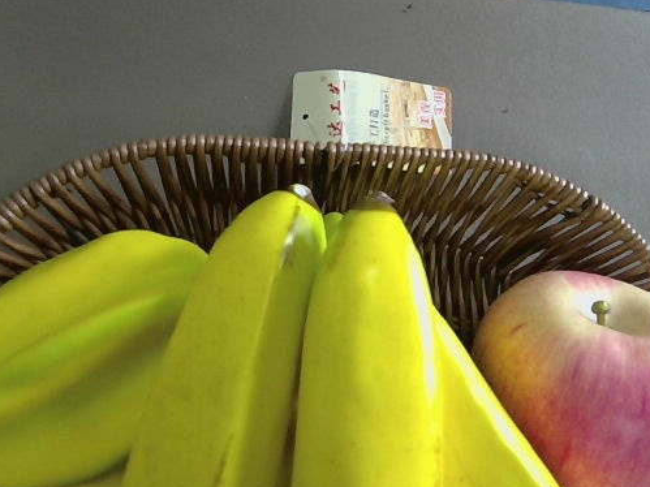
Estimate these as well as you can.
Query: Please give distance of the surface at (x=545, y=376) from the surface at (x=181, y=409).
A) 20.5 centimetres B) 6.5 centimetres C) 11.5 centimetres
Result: C
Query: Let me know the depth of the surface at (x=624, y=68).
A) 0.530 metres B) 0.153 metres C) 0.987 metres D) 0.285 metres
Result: D
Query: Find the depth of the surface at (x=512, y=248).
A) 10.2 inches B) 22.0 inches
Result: A
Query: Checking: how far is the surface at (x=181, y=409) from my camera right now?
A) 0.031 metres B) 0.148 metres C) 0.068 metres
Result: B
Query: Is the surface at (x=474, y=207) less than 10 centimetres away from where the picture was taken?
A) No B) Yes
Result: A
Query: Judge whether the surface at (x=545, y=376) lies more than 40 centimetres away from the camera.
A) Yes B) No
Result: B
